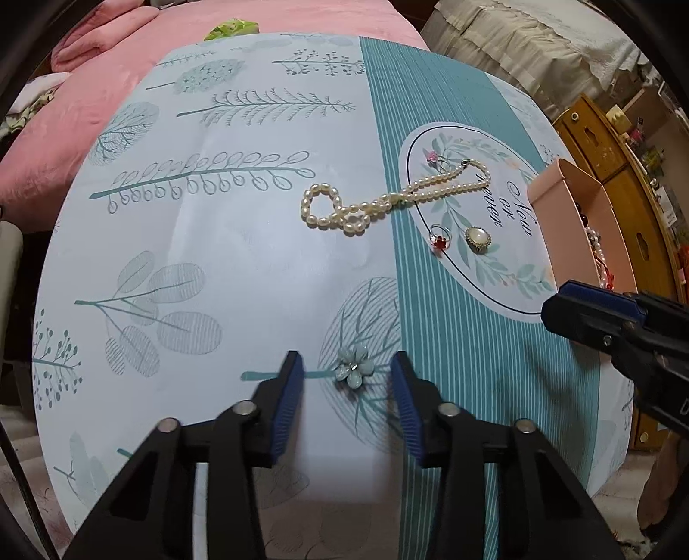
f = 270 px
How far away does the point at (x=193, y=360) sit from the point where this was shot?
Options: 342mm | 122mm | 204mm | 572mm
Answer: 122mm
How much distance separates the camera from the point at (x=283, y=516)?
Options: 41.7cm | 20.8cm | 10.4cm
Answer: 10.4cm
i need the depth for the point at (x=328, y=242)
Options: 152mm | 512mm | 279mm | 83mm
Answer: 152mm
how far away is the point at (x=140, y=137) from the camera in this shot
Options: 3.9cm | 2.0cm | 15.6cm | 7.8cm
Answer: 15.6cm
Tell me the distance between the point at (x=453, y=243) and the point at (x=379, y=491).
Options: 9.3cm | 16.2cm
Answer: 16.2cm
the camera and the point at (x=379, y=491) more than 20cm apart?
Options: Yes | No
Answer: No
